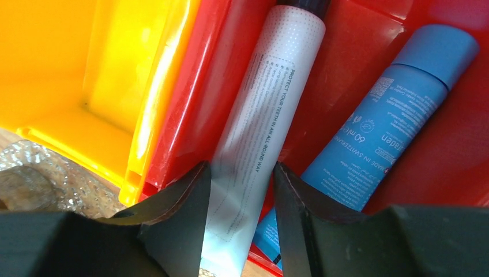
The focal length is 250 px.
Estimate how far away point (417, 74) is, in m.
0.11
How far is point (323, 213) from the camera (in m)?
0.07
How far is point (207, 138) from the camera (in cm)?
12.6
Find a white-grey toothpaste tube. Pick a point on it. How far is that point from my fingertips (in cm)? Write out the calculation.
Where the fingertips would meet: at (232, 167), depth ≈ 14.9 cm
White-grey toothpaste tube: at (252, 139), depth ≈ 12.1 cm
Forward = object depth − fingertip depth = 12.1 − 14.9 = -2.8 cm
Right of the fingertips ≈ 1.1 cm
Down from the fingertips ≈ -1.7 cm
Straight-line distance = √(forward² + right² + down²) = √((-2.8)² + 1.1² + (-1.7)²) = 3.5 cm
